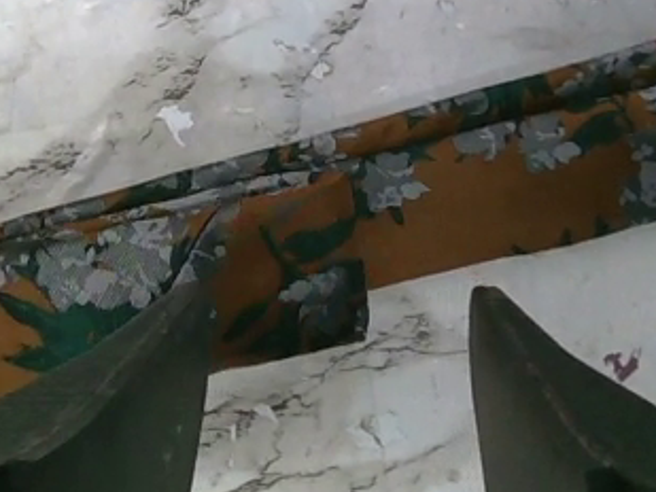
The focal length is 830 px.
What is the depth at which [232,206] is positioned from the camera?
0.16 metres

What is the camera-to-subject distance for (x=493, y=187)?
0.19 m

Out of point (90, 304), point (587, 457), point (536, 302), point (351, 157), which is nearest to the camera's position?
point (587, 457)

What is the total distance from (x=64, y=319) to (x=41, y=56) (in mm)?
64

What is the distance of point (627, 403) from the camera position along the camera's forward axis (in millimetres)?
91

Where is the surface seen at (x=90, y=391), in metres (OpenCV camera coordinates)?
(-0.027, 0.017, 0.098)

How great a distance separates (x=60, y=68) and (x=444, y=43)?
0.288 feet

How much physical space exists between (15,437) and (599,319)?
168mm

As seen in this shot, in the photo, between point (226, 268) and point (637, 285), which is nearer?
point (226, 268)

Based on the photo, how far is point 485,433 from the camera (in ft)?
0.43

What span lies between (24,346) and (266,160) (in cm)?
6.6

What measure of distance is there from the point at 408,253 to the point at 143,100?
70 mm

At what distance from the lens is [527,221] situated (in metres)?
0.19

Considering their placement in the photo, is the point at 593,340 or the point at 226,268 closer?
the point at 226,268

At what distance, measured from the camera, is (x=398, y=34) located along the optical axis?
0.19m

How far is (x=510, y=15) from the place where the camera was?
19.3 centimetres

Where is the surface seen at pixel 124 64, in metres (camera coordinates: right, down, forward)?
(-0.046, -0.041, 0.188)

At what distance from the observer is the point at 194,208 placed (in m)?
0.16

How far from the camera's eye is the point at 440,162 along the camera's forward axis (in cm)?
18.7

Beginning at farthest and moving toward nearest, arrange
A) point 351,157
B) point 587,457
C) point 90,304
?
point 351,157
point 90,304
point 587,457

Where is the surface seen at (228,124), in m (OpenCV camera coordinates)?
(-0.023, -0.028, 0.194)

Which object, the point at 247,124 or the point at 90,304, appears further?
the point at 247,124
